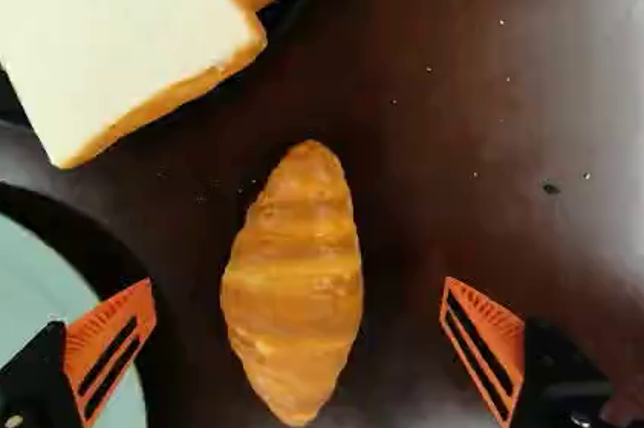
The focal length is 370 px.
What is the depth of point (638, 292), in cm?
18.3
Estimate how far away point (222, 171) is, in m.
0.193
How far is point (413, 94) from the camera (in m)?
0.177
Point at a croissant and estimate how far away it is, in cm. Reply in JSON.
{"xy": [291, 282], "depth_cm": 15.5}
